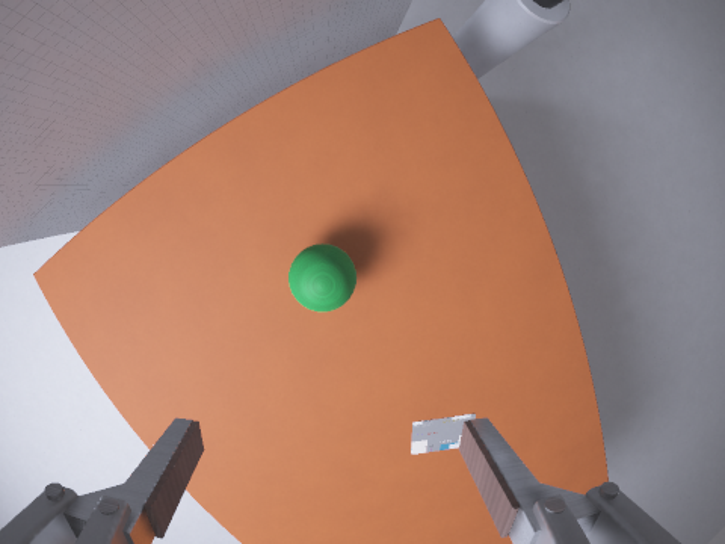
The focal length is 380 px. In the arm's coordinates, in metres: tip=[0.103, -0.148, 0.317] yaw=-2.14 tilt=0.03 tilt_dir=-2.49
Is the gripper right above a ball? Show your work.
Ball: at (322, 277)
Going straight down, the gripper lands at: (324, 270)
Offset right in the image ≈ -0.001 m
Offset up in the image ≈ -0.006 m
Image right, in the arm's axes = (cos(yaw), sin(yaw)) = (cos(-2.14), sin(-2.14)) = (-0.539, -0.842)
Image up, in the arm's axes = (-sin(yaw), cos(yaw)) = (0.842, -0.539)
Move = offset right * image right + offset up * image up = -0.001 * (-0.539, -0.842) + (-0.006) * (0.842, -0.539) = (-0.005, 0.004) m
Goal = tip + move = (0.103, -0.148) + (-0.005, 0.004) = (0.098, -0.144) m
Distance to move = sqrt((-0.005)^2 + 0.004^2) = 0.006 m
Lined up (within 0.02 m)? 0.006 < 0.02, so yes
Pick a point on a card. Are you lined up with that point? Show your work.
Card: at (438, 434)
Going straight down, the gripper lands at: (324, 270)
Offset right in the image ≈ 0.148 m
Offset up in the image ≈ -0.229 m
Image right, in the arm's axes = (cos(yaw), sin(yaw)) = (cos(-2.14), sin(-2.14)) = (-0.539, -0.842)
Image up, in the arm's axes = (-sin(yaw), cos(yaw)) = (0.842, -0.539)
Move = offset right * image right + offset up * image up = 0.148 * (-0.539, -0.842) + (-0.229) * (0.842, -0.539) = (-0.273, -0.001) m
Goal = tip + move = (0.103, -0.148) + (-0.273, -0.001) = (-0.170, -0.149) m
Distance to move = sqrt((-0.273)^2 + (-0.001)^2) = 0.273 m
Lined up (within 0.02 m)? 0.273 >= 0.02, so no
